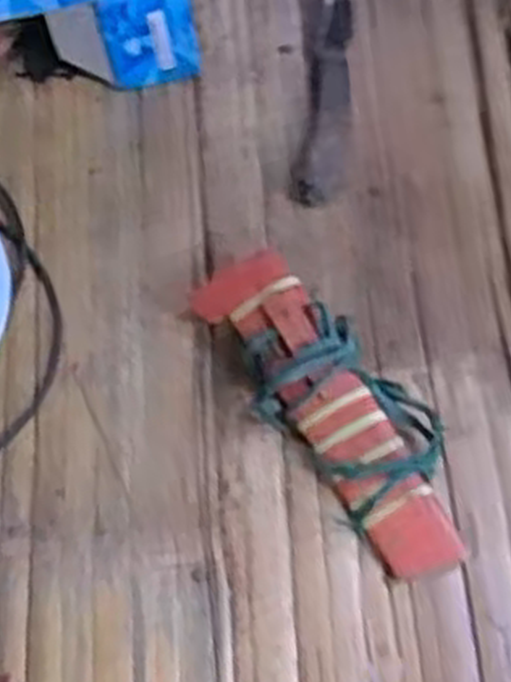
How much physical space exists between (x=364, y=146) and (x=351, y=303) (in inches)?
5.14

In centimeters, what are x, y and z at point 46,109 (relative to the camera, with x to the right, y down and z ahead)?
(-14.9, -16.5, 79.0)

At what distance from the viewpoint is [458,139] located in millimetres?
754

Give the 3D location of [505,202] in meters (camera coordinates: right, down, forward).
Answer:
(0.177, -0.097, 0.724)

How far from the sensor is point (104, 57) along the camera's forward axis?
2.635 ft

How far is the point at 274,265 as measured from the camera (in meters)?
0.662

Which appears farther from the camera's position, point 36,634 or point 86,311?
point 86,311

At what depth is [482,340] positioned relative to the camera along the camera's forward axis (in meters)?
0.669

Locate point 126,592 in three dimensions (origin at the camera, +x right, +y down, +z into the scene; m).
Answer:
(-0.075, 0.147, 0.589)

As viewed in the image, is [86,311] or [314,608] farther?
[86,311]

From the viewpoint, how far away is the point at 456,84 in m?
0.779

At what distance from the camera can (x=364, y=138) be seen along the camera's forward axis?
75.5 centimetres

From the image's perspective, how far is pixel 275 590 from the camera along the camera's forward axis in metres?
0.591

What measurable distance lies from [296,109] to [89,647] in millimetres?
413

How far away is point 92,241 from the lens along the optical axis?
0.730 meters

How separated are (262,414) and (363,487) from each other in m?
0.081

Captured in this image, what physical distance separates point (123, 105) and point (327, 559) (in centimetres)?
38.1

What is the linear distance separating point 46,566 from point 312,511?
0.532 ft

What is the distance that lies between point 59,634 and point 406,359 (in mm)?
277

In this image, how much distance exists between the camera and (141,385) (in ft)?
2.211
